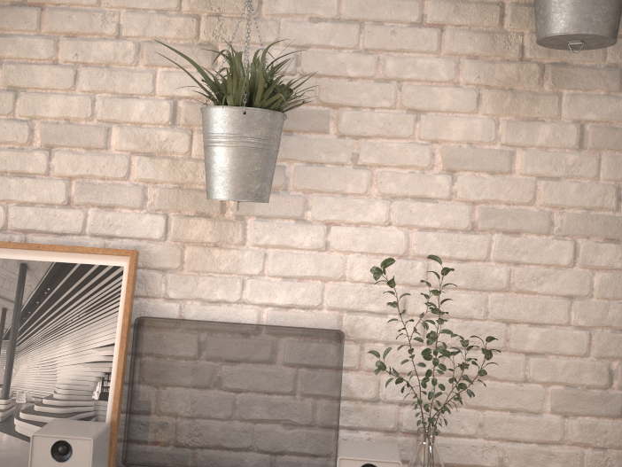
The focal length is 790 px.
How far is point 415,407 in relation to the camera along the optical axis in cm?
178

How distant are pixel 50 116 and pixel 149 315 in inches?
21.8

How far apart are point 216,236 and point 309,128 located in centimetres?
35

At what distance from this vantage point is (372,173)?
192 cm

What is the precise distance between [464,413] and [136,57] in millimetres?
1191

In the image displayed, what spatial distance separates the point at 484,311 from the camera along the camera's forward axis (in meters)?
1.91

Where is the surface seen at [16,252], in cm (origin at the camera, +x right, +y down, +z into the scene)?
(-72, 5, 193)

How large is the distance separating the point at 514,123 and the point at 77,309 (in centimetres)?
115

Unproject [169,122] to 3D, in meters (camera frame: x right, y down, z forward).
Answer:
(-0.35, -0.28, 1.94)

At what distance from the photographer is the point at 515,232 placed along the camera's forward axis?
74.9 inches

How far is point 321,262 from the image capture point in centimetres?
193

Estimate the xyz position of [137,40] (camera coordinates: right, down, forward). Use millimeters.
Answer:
(-432, -481, 1940)

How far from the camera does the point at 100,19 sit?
6.37 feet

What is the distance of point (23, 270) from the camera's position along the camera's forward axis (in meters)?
1.93

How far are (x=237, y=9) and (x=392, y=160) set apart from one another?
0.54 m

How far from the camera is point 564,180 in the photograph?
1892 millimetres

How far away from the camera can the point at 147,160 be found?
6.39 feet

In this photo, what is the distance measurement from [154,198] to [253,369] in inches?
19.2
